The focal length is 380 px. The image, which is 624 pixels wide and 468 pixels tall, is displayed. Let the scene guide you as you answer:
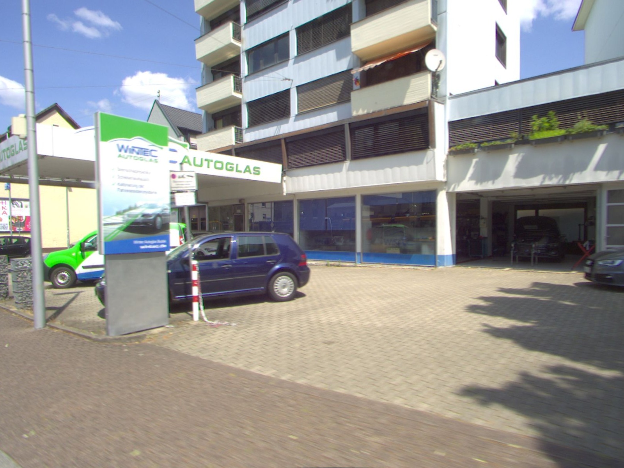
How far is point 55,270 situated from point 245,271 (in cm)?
702

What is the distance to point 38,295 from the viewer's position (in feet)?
20.7

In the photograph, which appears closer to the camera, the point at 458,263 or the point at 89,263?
the point at 89,263

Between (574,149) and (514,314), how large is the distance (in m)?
7.68

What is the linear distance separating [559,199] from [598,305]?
12545 mm

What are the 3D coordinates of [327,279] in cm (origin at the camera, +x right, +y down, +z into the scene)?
(49, 131, 1157)

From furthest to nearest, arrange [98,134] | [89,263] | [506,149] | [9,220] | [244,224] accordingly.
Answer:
[9,220] → [244,224] → [506,149] → [89,263] → [98,134]

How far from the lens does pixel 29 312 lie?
729cm

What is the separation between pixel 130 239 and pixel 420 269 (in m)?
10.4

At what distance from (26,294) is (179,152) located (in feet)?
23.7

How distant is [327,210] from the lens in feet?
57.0

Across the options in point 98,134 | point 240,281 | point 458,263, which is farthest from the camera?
point 458,263

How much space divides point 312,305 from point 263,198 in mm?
13333

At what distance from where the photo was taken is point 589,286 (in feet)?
28.8

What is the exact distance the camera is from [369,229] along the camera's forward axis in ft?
53.9

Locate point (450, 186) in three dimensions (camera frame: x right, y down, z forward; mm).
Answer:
(4996, -1656, 13586)

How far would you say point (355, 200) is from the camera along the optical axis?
1624cm

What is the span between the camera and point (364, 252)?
16126mm

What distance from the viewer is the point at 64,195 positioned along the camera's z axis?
122ft

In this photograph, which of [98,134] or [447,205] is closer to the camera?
[98,134]

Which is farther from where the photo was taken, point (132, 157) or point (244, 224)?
point (244, 224)

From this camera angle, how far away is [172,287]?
22.9ft

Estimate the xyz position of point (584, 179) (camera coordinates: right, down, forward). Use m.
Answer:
(8.04, -1.55, 10.90)
